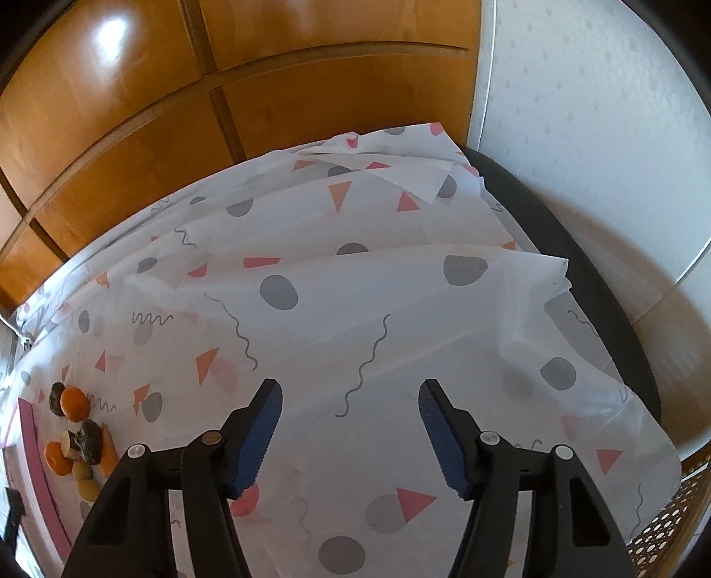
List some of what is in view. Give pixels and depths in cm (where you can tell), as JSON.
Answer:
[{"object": "patterned tablecloth", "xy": [355, 311], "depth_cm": 19.8}, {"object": "dark chair", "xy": [600, 289]}]

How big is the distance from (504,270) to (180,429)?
27.0 cm

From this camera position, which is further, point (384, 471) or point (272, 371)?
point (272, 371)

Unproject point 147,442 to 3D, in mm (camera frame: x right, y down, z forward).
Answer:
(-177, 115, 169)

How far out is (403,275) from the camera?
0.589ft

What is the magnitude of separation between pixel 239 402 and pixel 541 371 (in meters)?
0.22

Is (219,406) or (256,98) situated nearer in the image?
(219,406)

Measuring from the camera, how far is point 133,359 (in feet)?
0.70

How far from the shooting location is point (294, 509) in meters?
0.15

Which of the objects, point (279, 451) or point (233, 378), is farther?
point (233, 378)

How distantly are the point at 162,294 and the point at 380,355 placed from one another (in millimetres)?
221

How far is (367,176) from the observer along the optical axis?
0.861 ft

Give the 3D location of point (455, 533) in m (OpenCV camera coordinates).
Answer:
(0.071, 0.149, 0.127)

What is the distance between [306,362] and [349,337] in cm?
3.7

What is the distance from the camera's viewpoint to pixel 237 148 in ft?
0.99

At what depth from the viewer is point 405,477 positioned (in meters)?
0.15

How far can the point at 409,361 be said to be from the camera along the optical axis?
192 millimetres

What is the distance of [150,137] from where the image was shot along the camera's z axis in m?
0.23
